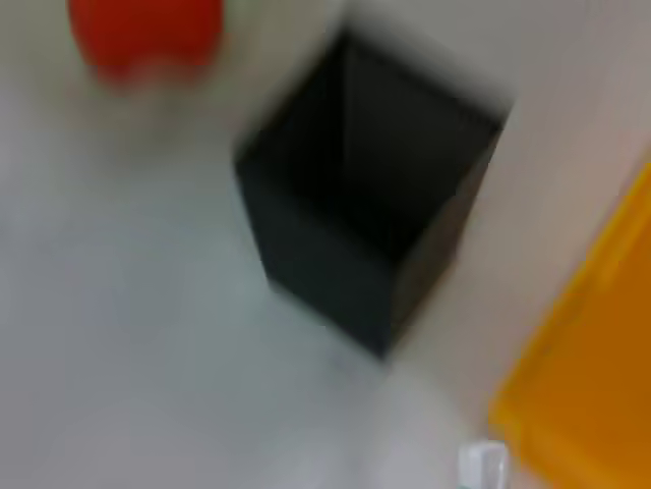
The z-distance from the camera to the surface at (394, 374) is 27.5 centimetres.
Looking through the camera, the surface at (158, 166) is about 31.3 centimetres away.
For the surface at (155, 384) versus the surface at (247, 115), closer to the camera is the surface at (155, 384).
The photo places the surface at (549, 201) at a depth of 30.5 centimetres.
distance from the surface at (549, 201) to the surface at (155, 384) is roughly 20.6 centimetres
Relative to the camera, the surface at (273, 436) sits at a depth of 26.5 centimetres.
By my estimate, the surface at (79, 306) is 29.1 centimetres from the camera.
